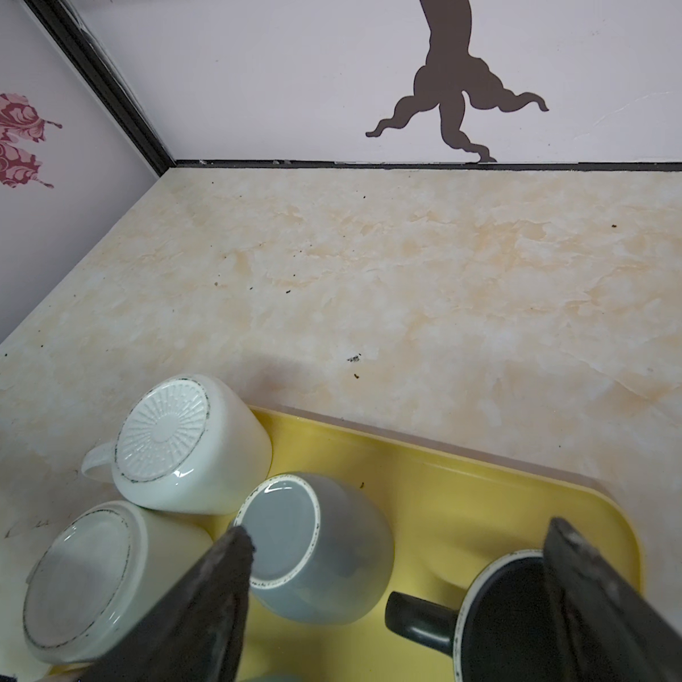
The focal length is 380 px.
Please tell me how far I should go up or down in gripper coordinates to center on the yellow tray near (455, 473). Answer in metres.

down 0.139

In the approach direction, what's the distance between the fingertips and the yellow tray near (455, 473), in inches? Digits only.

6.2

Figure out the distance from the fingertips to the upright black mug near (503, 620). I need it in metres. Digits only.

0.109

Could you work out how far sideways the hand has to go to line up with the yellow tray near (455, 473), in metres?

right 0.043

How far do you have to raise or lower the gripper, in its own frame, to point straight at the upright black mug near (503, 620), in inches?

down 3.7

